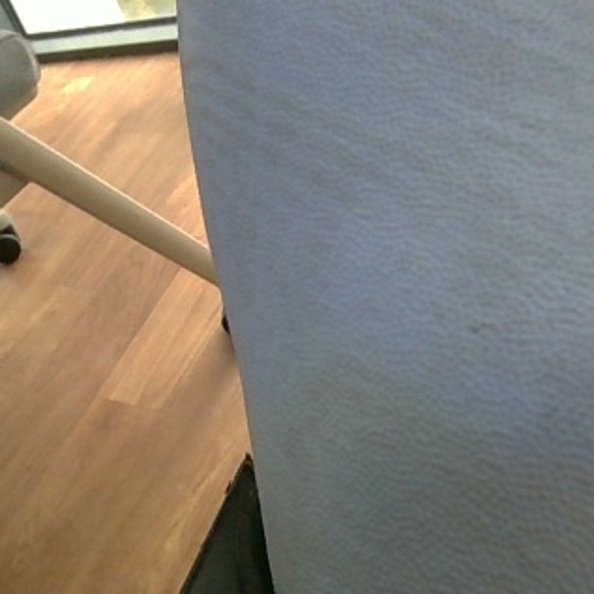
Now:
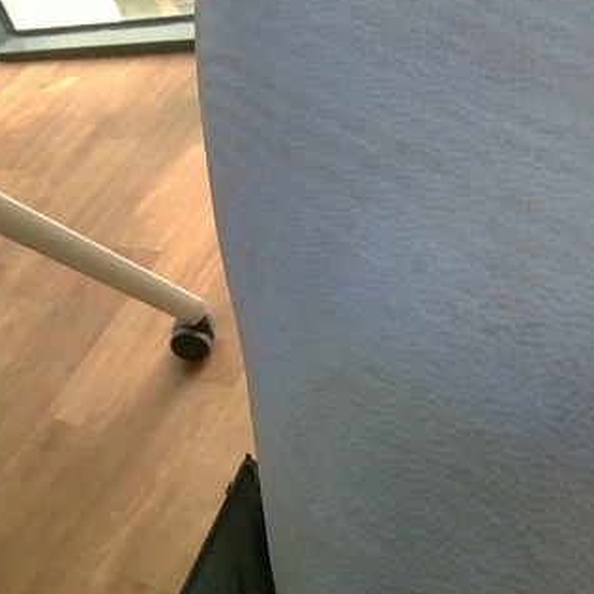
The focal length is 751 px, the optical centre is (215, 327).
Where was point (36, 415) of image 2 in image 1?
[88, 396]
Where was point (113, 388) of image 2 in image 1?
[160, 366]
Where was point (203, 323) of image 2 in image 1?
hidden
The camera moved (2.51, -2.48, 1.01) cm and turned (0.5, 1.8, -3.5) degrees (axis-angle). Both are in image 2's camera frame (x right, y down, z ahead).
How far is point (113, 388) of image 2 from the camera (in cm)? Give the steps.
In image 1: (160, 366)
Lens distortion: small
Corrected for the turn = (160, 366) rotated by (-0.5, -1.8, 3.5) degrees = (134, 369)
Parallax in x = 134 - 113 = 21 px
Pixels from centre = 134 - 215 = -81 px
Depth = (focal length * move right - pixels from centre * move ahead) / parallax = (751 * 2.51 - (-81) * 1.01) / 21 = (1885.01 - (-81.81)) / 21 = 1966.82 / 21 = 93.7 cm
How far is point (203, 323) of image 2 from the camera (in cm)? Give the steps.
In image 1: hidden, so can't triangulate
Depth: about 88.8 cm
